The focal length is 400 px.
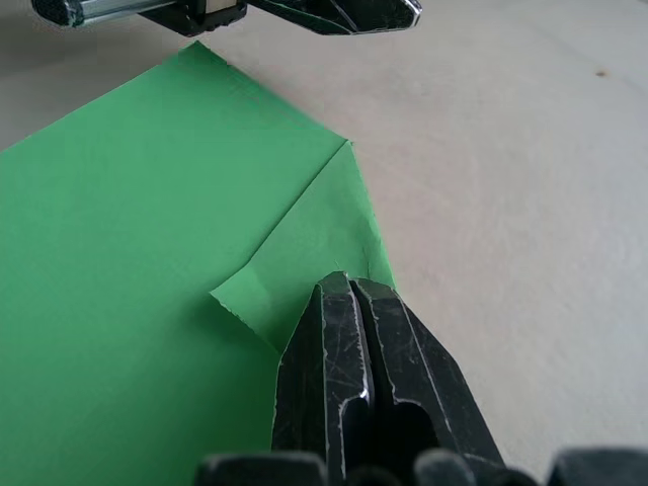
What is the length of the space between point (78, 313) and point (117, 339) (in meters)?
0.012

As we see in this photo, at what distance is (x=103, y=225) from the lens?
10.4 centimetres

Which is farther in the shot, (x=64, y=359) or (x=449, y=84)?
(x=449, y=84)

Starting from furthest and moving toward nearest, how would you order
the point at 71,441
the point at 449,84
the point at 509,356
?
the point at 449,84 > the point at 509,356 > the point at 71,441

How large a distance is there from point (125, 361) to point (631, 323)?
143 millimetres

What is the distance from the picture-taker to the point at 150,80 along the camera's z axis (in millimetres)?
138

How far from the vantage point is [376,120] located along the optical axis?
17.2 centimetres

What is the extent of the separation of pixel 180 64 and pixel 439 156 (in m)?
0.106

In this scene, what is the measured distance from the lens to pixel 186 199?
116mm

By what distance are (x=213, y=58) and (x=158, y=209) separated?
0.236 feet

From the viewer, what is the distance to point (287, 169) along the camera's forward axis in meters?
0.129

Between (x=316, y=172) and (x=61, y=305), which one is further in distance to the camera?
(x=316, y=172)

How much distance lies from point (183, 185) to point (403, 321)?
0.261 feet

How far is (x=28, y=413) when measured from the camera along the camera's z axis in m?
0.083

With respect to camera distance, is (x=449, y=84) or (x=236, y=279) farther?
(x=449, y=84)

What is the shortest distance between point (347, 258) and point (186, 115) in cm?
7.4

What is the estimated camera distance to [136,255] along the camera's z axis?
0.332 ft

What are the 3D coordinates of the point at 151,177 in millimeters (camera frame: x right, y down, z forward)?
(-51, -18, 116)

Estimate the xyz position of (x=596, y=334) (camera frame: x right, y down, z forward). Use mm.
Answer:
(81, 28, 117)

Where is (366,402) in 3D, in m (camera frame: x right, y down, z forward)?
(0.006, 0.024, 0.058)

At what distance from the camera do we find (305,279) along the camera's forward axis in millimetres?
102

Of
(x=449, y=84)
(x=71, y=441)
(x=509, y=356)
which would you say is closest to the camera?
(x=71, y=441)

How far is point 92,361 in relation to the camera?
9.0 centimetres
